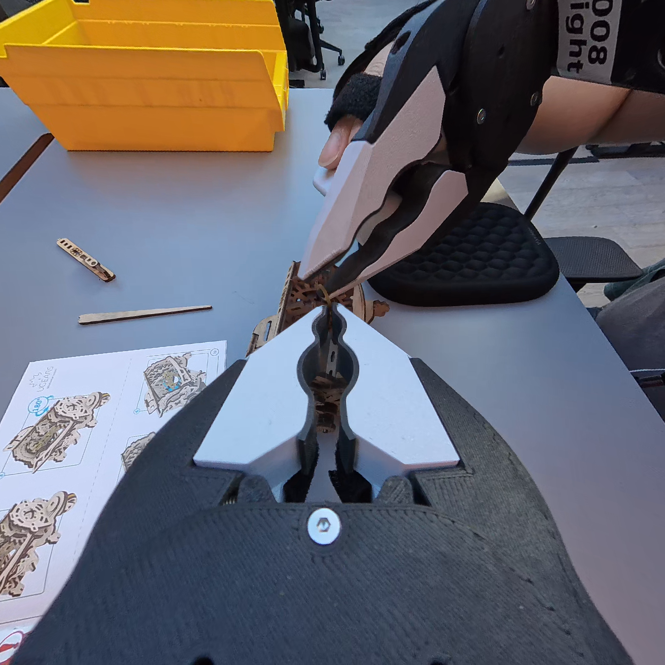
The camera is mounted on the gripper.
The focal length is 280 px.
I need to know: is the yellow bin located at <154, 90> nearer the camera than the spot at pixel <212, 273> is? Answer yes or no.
No
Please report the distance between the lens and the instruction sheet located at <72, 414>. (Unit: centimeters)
About 19.0 cm
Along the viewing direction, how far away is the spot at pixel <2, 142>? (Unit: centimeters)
About 36.8 cm
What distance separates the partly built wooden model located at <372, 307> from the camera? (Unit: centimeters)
About 18.7 cm
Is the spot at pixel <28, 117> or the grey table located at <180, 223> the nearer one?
The grey table located at <180, 223>
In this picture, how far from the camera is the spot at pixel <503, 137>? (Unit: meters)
About 0.148 m
